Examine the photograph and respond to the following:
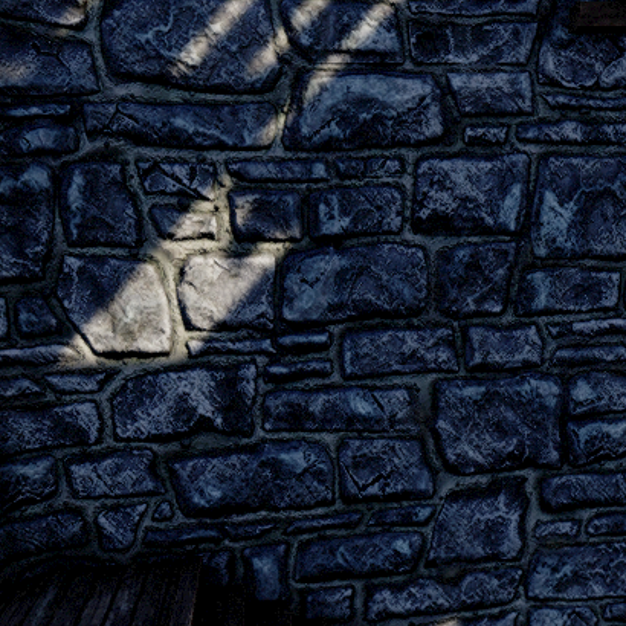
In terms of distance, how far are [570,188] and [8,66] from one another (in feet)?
13.6

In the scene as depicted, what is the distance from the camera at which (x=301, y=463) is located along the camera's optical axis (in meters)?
3.91

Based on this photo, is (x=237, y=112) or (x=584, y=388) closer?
(x=237, y=112)

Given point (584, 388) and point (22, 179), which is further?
point (584, 388)

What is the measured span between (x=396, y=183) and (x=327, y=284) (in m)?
0.91

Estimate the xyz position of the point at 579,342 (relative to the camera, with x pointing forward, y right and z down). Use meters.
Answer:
(4.04, 2.16, 0.24)

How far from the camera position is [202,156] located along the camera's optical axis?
3.51 meters

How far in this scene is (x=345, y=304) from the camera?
3775 millimetres

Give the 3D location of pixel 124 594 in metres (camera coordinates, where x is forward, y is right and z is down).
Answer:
(3.53, -1.39, 2.07)

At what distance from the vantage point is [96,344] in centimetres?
360

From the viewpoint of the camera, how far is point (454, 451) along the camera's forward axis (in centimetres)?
405

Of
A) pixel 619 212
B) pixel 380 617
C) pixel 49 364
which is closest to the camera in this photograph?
pixel 49 364

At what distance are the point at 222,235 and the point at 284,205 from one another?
52 centimetres

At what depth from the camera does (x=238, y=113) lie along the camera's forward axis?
3497 millimetres

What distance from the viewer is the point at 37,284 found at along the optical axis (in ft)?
11.5

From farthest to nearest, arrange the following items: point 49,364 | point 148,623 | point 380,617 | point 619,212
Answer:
point 380,617
point 619,212
point 49,364
point 148,623

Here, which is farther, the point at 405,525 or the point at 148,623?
the point at 405,525

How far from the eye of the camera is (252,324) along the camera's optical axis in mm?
3712

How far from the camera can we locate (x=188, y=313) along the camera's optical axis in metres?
3.65

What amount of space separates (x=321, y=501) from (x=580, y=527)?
7.51ft

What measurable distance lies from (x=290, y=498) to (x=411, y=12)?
377cm

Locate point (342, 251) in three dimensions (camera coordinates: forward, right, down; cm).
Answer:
(371, 22, -47)

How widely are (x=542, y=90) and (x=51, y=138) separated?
11.8 ft
